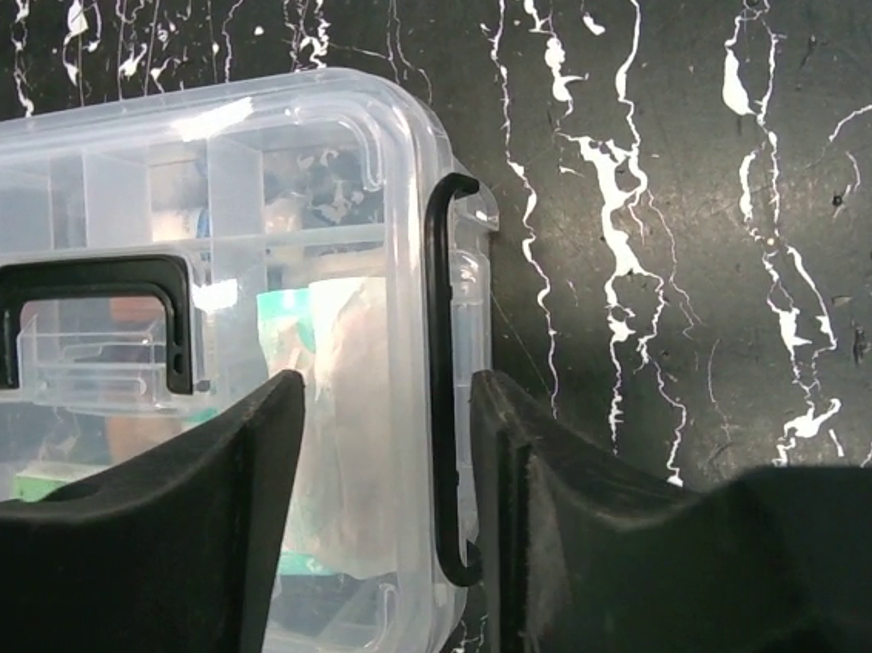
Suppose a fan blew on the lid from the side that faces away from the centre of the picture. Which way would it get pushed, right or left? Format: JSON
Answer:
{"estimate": "right"}
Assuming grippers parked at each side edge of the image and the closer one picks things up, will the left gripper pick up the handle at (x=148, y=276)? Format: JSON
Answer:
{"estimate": "yes"}
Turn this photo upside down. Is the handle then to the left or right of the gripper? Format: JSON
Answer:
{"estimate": "right"}
